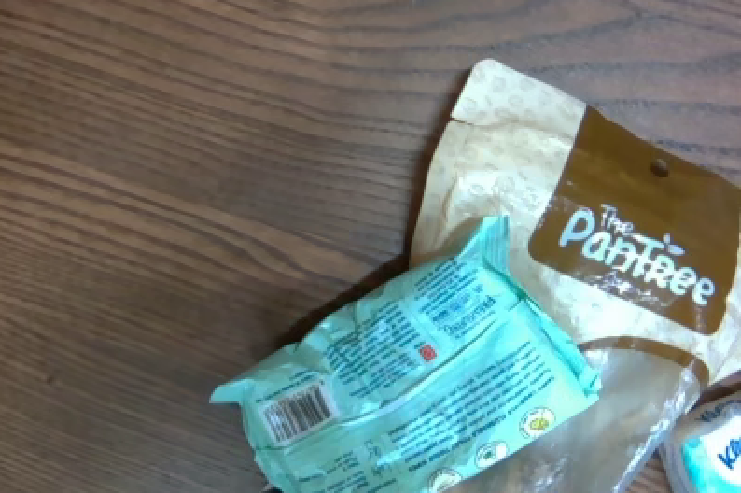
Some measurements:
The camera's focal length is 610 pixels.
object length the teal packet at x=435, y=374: 0.11 meters.
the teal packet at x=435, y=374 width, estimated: 0.07 meters.
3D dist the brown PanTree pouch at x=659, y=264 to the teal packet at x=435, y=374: 0.08 meters.
